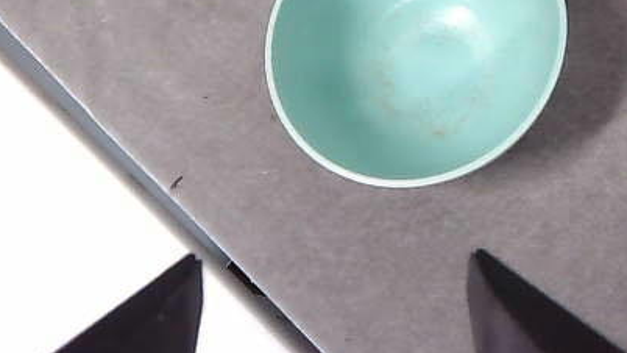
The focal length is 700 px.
Question: How far away from the fingertips is the bowl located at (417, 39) in cm? Roughly is fine.
Answer: Distance is 22 cm.

